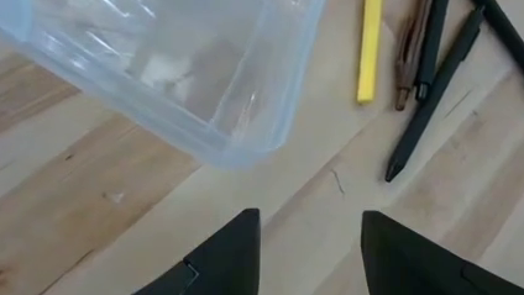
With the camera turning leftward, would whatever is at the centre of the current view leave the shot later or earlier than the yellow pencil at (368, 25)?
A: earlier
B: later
B: later
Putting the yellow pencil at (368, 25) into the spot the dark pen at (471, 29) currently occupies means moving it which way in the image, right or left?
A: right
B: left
A: right
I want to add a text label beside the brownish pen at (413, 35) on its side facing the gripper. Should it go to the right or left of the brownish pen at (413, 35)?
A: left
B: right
A: left
